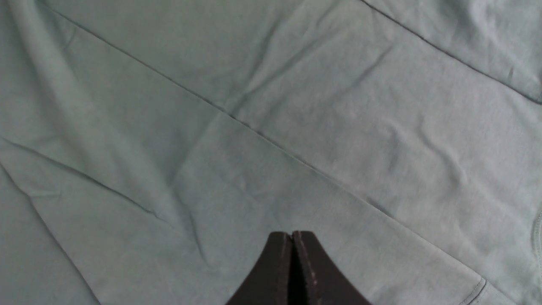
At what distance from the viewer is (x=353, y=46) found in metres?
0.334

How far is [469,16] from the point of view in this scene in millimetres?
336

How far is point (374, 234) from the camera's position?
30.5 cm

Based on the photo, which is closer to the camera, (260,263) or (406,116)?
(260,263)

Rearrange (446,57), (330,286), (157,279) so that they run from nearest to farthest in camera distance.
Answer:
(330,286), (157,279), (446,57)

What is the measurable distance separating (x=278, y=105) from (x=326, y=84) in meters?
0.045

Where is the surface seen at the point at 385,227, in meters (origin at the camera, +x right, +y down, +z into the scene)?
(0.091, 0.060, 0.305)

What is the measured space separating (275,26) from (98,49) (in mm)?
153

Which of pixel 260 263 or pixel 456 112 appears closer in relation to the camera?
pixel 260 263

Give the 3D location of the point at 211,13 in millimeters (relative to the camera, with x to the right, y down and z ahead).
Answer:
(-52, -121, 340)

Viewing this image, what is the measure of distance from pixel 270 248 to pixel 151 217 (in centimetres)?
23.5

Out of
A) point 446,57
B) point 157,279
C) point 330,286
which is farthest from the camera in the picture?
point 446,57

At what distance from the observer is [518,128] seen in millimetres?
319

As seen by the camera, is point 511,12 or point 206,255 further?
point 511,12

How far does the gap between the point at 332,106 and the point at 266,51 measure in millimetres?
74

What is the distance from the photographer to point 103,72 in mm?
335

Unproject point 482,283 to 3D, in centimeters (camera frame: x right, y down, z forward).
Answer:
(16.4, 10.2, 29.7)

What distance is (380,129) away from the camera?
32.1 cm

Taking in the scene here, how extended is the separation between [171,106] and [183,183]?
66mm

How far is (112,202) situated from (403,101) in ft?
0.835

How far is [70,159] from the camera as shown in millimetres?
324

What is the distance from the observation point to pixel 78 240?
0.313 m

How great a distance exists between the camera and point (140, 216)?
0.314 meters
